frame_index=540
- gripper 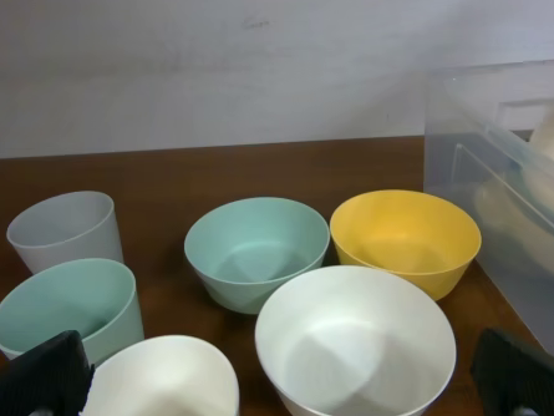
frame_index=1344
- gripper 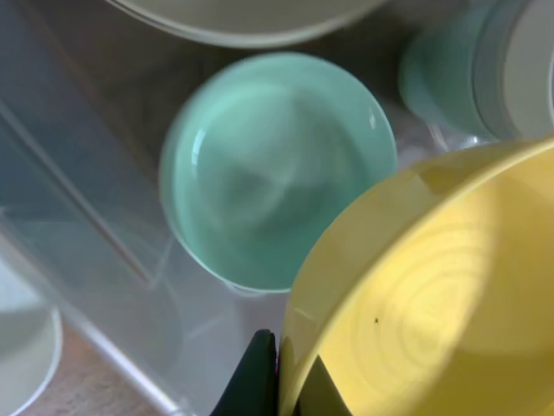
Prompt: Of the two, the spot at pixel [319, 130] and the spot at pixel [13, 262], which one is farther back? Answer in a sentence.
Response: From the camera's viewpoint, the farther of the spot at pixel [319, 130] and the spot at pixel [13, 262] is the spot at pixel [13, 262].

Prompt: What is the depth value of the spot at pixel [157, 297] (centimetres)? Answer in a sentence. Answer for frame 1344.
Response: Looking through the camera, the spot at pixel [157, 297] is about 26.2 centimetres away.

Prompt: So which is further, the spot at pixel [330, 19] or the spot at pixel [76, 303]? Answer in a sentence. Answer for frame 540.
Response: Of the spot at pixel [330, 19] and the spot at pixel [76, 303], the one with the larger depth is the spot at pixel [330, 19].

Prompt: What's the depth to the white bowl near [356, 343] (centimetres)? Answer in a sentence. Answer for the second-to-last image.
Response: By my estimate, the white bowl near [356, 343] is 28.0 centimetres from the camera.

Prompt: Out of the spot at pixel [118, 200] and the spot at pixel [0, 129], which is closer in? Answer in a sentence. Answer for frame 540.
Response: From the camera's viewpoint, the closer of the spot at pixel [118, 200] and the spot at pixel [0, 129] is the spot at pixel [118, 200].

